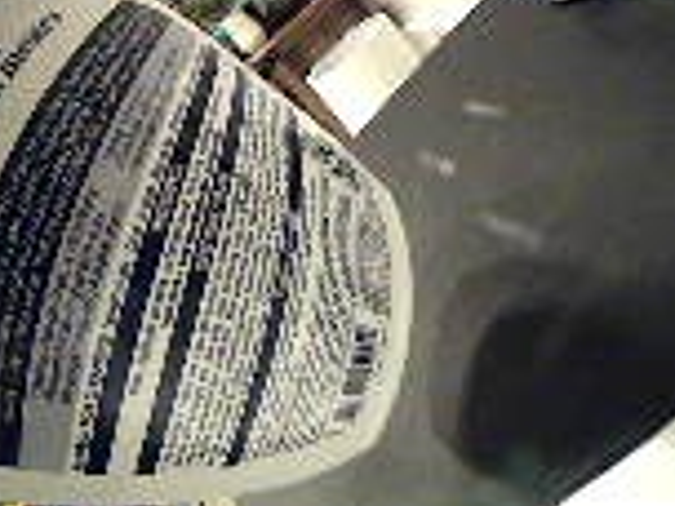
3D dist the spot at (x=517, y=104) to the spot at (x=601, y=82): 7.0 centimeters
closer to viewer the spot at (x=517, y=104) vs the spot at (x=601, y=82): the spot at (x=601, y=82)
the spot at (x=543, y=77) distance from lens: 22.4 centimeters
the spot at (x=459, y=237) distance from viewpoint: 21.2 centimeters
